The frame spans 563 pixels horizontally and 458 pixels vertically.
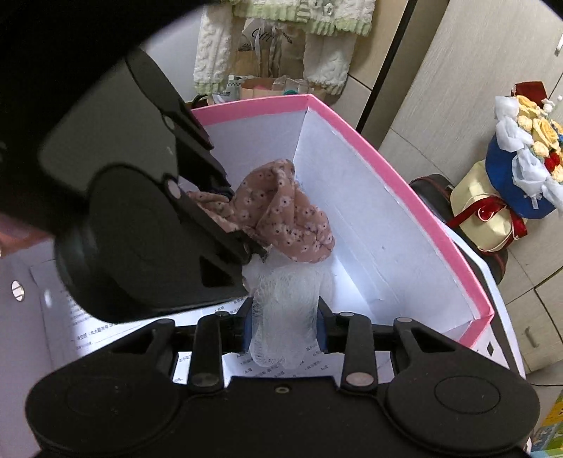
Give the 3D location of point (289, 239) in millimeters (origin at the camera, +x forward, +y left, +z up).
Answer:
(146, -4, 3)

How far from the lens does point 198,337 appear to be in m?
0.078

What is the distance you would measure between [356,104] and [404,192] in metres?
0.978

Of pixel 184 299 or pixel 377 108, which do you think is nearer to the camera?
pixel 184 299

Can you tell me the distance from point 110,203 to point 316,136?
184 millimetres

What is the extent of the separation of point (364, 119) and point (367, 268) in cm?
54.2

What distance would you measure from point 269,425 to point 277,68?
1416 mm

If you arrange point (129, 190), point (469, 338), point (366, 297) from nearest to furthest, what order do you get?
point (129, 190) → point (469, 338) → point (366, 297)

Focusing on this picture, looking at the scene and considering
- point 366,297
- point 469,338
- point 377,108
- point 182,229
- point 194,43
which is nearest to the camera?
point 182,229

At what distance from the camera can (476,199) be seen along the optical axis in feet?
1.453

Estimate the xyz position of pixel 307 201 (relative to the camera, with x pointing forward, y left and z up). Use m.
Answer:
(0.152, -0.015, 0.025)

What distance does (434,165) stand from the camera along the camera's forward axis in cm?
68.7

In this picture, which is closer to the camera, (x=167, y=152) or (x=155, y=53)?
(x=167, y=152)

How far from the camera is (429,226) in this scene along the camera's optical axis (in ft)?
0.457

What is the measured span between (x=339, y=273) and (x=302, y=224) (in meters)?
0.097

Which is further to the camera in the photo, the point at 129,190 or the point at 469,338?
the point at 469,338

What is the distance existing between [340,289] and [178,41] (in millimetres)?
1412

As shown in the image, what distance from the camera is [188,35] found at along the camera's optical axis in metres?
0.946

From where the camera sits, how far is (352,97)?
0.930 metres

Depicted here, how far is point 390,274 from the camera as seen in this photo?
0.594 ft

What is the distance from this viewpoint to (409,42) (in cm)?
64.1

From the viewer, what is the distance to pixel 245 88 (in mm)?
904

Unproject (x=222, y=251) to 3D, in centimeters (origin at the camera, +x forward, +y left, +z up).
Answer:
(10.7, 2.4, -0.3)
